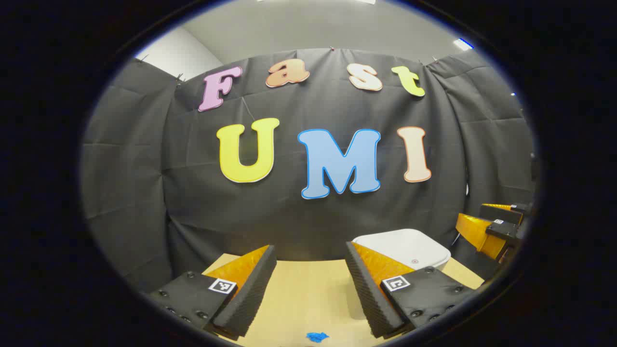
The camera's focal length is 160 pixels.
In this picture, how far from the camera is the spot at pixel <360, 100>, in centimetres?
The spot at pixel <360, 100> sits 47.1 centimetres from the camera.
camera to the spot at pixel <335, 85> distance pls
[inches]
The spot at pixel <335, 85> is at a depth of 18.5 inches.
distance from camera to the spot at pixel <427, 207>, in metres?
From the viewpoint of this photo, the spot at pixel <427, 207> is 0.485 metres away.
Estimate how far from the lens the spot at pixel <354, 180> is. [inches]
Looking through the camera, the spot at pixel <354, 180> is about 18.7 inches away.
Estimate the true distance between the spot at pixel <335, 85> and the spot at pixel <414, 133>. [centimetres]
Taking depth into account, the spot at pixel <335, 85> and the spot at pixel <414, 133> are 35.5 centimetres apart.
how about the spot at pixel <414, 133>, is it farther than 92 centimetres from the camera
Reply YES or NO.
NO.
